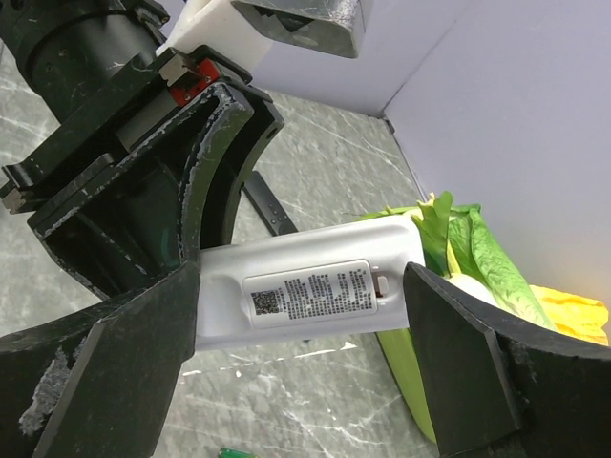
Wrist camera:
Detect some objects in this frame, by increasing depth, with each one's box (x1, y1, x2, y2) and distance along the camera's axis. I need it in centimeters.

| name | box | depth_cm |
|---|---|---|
| green leafy vegetable | [411, 192, 453, 277] | 45.1 |
| green leafy vegetable | [468, 210, 556, 330] | 47.4 |
| yellow cloth | [531, 285, 609, 346] | 50.7 |
| green leafy vegetable | [449, 210, 485, 283] | 52.0 |

